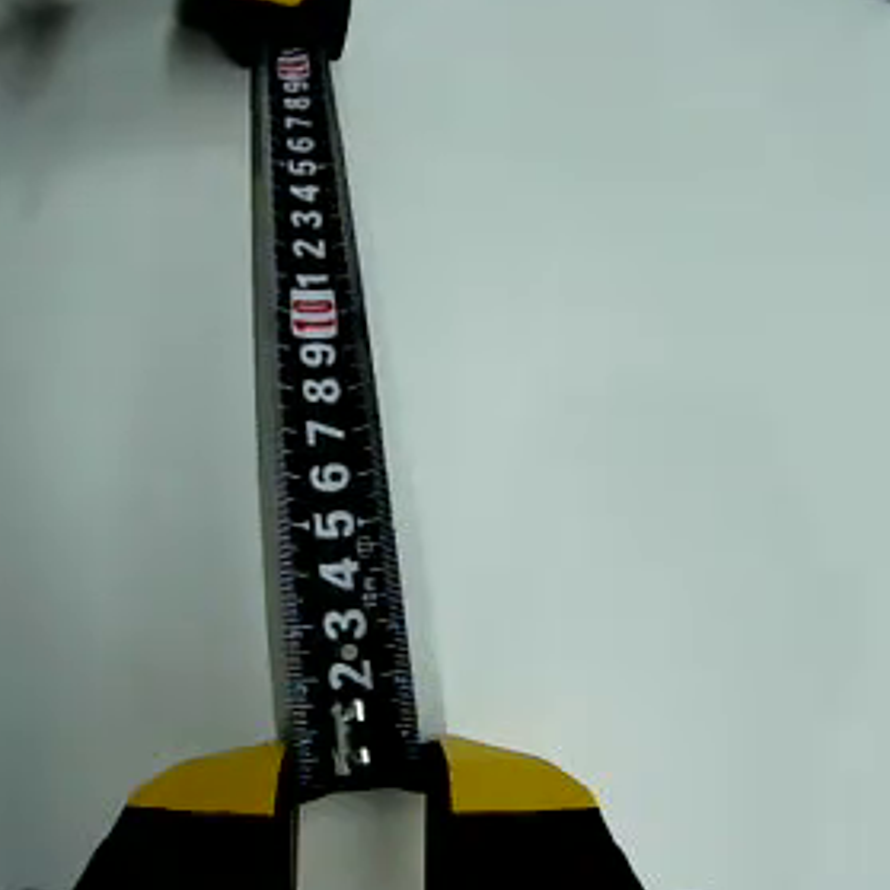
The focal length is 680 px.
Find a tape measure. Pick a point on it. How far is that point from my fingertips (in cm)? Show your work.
Where the fingertips would meet: pixel (386, 716), depth ≈ 12.5 cm
Tape measure: pixel (352, 738), depth ≈ 10.6 cm
Ahead = object depth - fingertip depth = 10.6 - 12.5 = -1.9 cm
Right of the fingertips ≈ -0.6 cm
Down from the fingertips ≈ -0.5 cm
Total distance = sqrt(ahead^2 + right^2 + down^2) = sqrt((-1.9)^2 + (-0.6)^2 + (-0.5)^2) = 2.1 cm
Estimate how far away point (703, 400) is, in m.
0.156
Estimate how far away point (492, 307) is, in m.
0.168
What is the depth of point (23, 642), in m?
0.135
